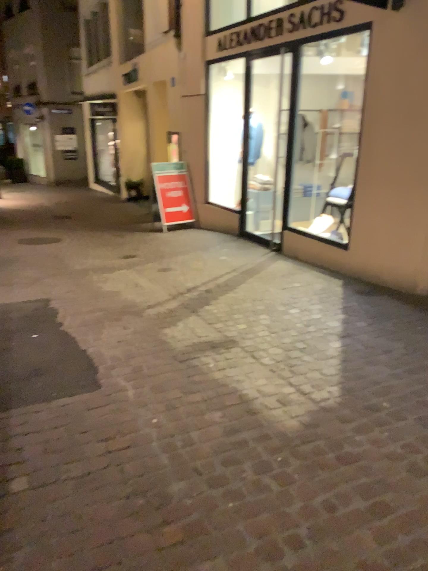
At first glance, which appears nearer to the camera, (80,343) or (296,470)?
(296,470)

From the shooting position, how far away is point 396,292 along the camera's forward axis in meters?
4.44

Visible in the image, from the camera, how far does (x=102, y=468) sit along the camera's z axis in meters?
2.06

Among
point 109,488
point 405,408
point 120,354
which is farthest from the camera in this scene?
point 120,354

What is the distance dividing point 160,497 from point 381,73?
4012 millimetres

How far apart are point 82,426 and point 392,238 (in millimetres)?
3351

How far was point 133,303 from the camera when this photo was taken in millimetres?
4289

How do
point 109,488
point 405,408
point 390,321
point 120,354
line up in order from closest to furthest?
point 109,488 < point 405,408 < point 120,354 < point 390,321

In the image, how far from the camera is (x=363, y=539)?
1673mm

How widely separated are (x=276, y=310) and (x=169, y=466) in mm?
2205

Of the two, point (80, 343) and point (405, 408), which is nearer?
point (405, 408)

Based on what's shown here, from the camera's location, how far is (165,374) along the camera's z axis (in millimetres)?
2934

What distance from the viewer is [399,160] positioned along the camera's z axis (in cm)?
428

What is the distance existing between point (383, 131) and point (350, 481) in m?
3.42

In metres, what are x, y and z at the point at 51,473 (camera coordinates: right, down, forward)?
(-0.70, 0.84, 2.03)

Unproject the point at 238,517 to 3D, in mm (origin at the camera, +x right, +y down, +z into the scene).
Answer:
(97, 906, 1782)

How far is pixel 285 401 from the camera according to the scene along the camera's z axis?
2.62 m

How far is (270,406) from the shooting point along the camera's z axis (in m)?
2.58

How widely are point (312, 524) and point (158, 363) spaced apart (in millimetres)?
1567

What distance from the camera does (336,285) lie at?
4.70m

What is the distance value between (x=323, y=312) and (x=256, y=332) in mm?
725

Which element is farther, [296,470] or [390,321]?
[390,321]

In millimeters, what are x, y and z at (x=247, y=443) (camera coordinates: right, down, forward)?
(164, 786, 2236)
